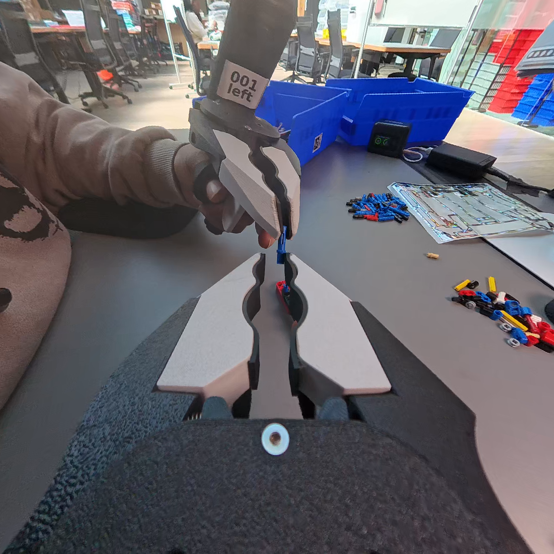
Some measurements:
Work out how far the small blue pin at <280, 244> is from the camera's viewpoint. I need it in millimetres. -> Roughly 147 mm.
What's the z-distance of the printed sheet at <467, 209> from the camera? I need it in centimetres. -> That's 36.7 cm.
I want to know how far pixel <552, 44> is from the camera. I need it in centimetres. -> That's 26.1 cm.
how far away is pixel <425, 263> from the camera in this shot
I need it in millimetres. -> 286 mm from the camera.
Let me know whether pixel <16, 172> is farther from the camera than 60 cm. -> no
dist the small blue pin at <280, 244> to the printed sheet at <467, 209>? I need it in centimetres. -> approx 38.2 cm
